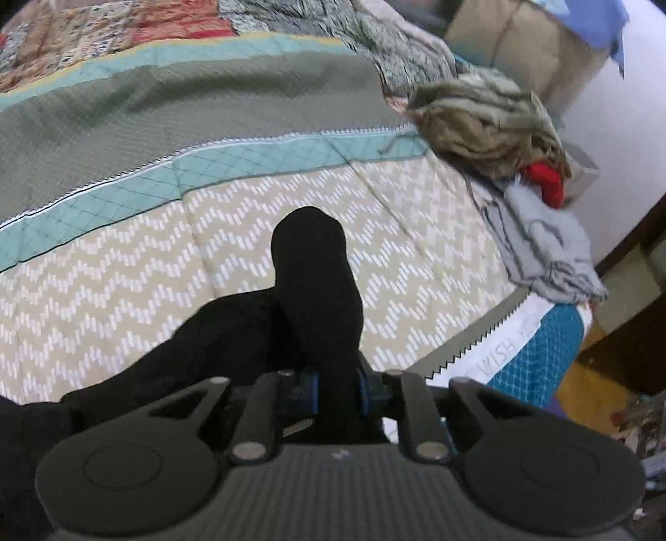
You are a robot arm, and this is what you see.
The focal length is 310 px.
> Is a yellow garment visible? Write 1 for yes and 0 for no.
0
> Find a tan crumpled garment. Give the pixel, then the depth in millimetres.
column 487, row 124, 424 millimetres
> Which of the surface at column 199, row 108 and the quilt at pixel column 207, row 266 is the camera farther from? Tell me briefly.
The surface at column 199, row 108, I'd say.
